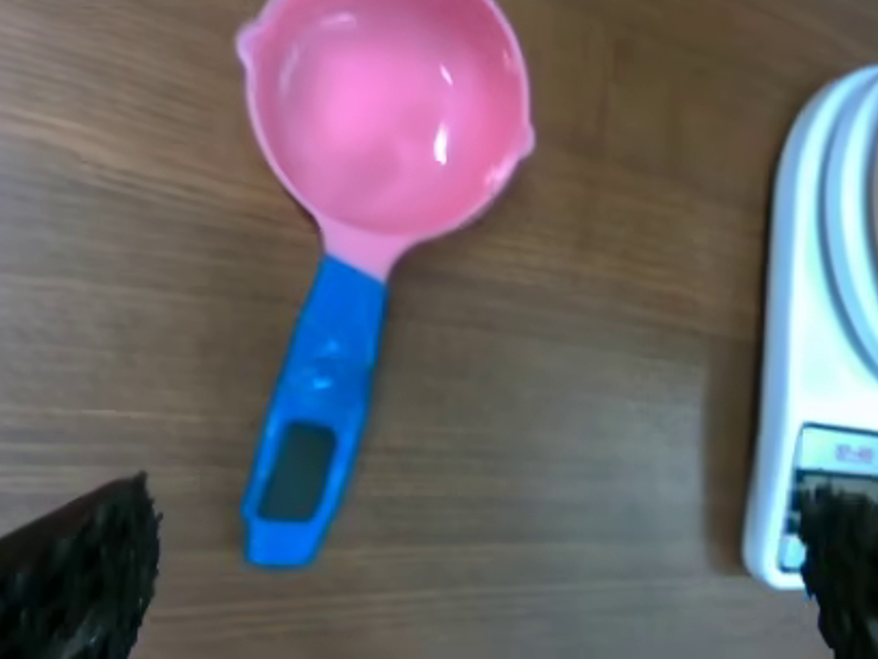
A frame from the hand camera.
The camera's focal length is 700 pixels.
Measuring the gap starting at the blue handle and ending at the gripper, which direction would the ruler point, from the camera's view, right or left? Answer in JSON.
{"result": "right"}
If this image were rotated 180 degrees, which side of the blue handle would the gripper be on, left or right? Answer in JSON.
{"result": "left"}
